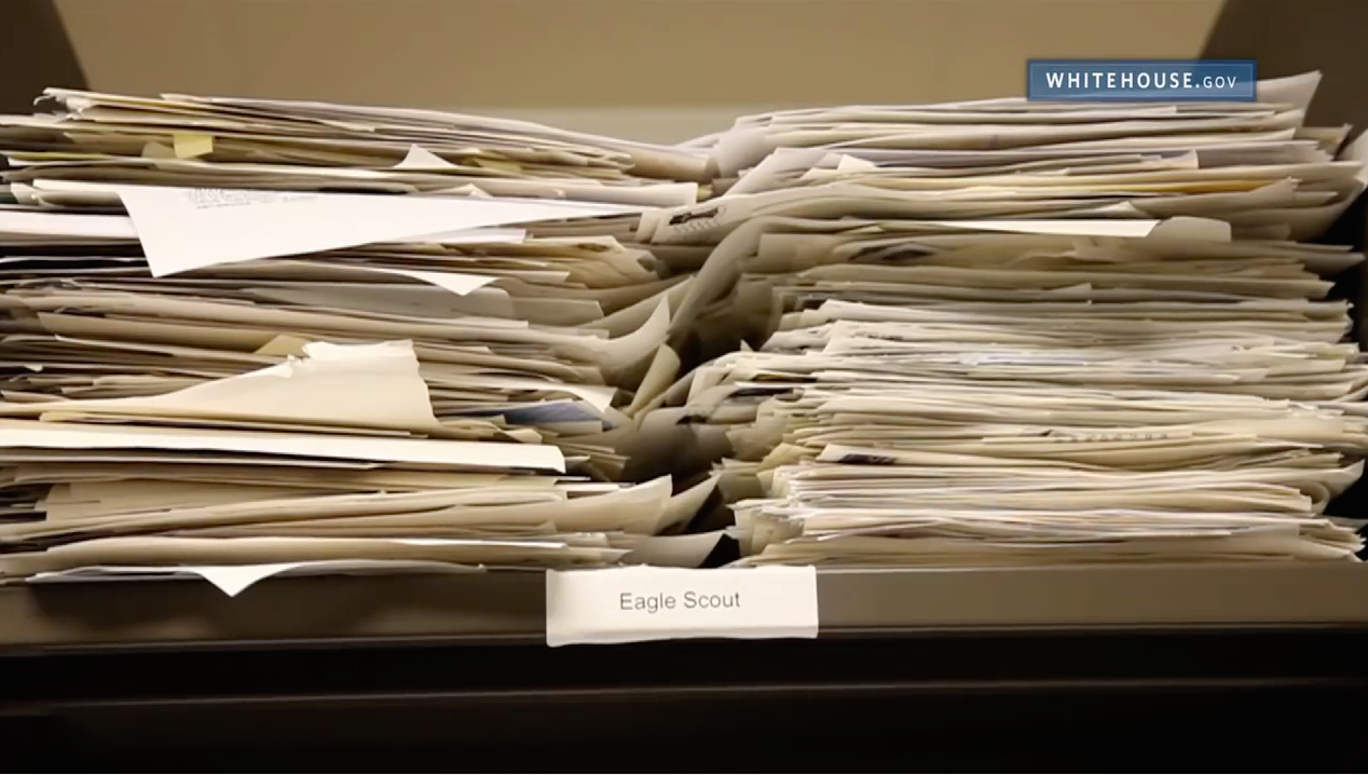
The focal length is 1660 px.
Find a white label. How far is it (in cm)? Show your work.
Position in the image: (678, 604)
Edge pixels: (546, 607), (815, 601)
Size in pixels = √((815 − 546)² + (607 − 601)²) = 269 px
Real size ≈ 10.3 cm
Distance from the camera = focal length × real size ÷ size in pixels = 1660 × 10.3 ÷ 269 = 63.6 cm
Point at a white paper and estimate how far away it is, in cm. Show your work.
Position in the image: (310, 222)
Edge pixels: (137, 230), (638, 209)
Size in pixels = √((638 − 137)² + (230 − 209)²) = 501 px
Real size ≈ 20.7 cm
Distance from the camera = focal length × real size ÷ size in pixels = 1660 × 20.7 ÷ 501 = 68.6 cm
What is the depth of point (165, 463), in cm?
65.9
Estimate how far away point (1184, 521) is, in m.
0.664
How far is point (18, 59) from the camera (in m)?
0.825
